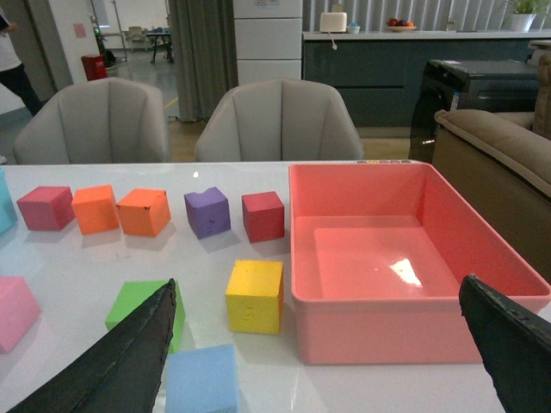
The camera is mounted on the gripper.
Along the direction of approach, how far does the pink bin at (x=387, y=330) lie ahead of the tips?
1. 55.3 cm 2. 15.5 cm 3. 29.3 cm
2
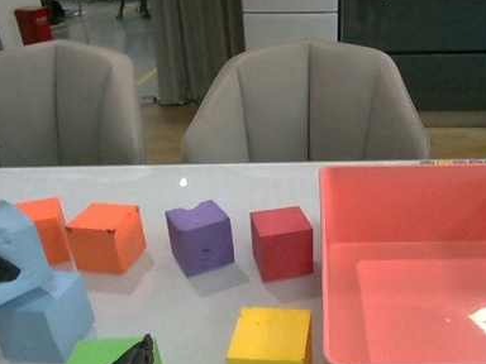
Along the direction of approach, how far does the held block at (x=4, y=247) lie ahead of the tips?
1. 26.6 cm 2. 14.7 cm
1
